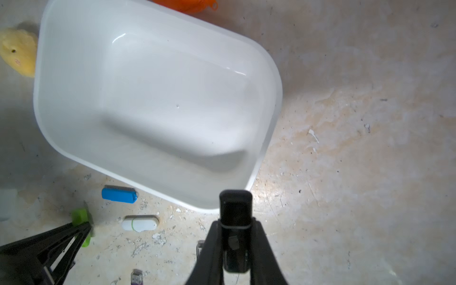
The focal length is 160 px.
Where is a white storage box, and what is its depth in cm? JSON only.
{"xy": [73, 103], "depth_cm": 21.2}
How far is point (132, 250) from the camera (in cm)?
26.5
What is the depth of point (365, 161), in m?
0.204
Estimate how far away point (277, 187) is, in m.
0.222
